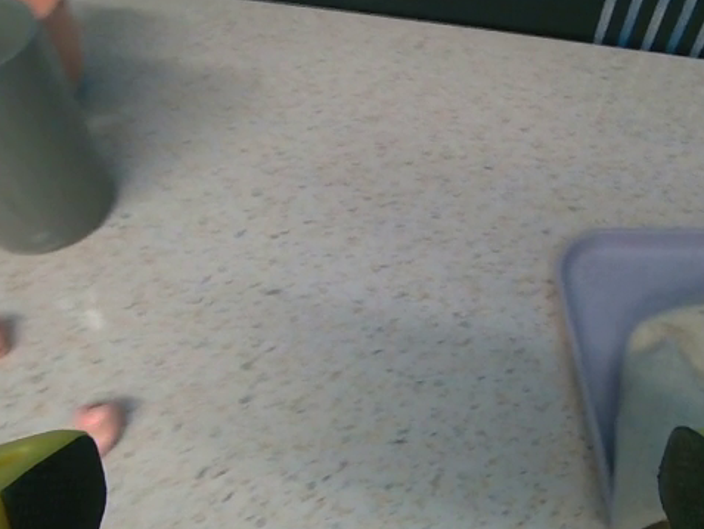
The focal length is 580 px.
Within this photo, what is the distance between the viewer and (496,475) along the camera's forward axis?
249 millimetres

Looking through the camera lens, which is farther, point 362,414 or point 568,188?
point 568,188

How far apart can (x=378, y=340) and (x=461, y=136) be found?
164mm

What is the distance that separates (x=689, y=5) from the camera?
407 mm

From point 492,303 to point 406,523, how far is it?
0.387 feet

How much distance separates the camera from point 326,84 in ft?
1.38

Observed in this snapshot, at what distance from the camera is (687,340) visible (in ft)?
0.81

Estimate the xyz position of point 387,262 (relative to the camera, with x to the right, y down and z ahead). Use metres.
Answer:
(0.020, -0.001, 0.320)

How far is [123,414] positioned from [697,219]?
33.0cm

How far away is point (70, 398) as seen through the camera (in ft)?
0.91

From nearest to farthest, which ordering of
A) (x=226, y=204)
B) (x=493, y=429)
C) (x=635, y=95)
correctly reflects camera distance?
(x=493, y=429)
(x=226, y=204)
(x=635, y=95)

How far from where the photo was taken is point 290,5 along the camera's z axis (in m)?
0.49

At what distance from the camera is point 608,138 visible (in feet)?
1.23

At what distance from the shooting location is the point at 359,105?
0.40 metres

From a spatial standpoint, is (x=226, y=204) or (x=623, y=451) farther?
(x=226, y=204)

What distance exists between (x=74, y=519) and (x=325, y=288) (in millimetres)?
225

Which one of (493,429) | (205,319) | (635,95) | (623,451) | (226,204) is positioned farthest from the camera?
(635,95)

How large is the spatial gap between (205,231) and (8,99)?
118 millimetres

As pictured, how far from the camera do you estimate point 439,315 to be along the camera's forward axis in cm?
29.8

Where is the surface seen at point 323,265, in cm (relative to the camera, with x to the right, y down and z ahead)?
(-1.5, 0.0, 32.0)

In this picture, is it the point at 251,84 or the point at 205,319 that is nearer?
the point at 205,319

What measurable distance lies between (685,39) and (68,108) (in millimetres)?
433

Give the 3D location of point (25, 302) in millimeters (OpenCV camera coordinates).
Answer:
(-173, 20, 311)
